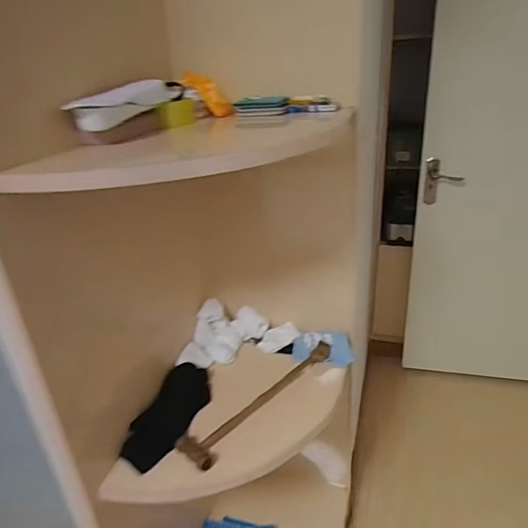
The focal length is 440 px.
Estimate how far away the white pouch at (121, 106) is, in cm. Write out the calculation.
Edges: (74, 121), (181, 87)
Physical size ~ 19.4 cm
Apparent size = sqrt((181 - 74)**2 + (121 - 87)**2) = 112 px
Depth = focal length * physical size / apparent size = 440 * 19.4 / 112 = 76.2 cm
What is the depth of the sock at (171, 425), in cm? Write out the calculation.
Edges: (203, 368), (130, 464)
Physical size ~ 26.5 cm
Apparent size = sqrt((203 - 130)**2 + (464 - 368)**2) = 121 px
Depth = focal length * physical size / apparent size = 440 * 26.5 / 121 = 96.4 cm
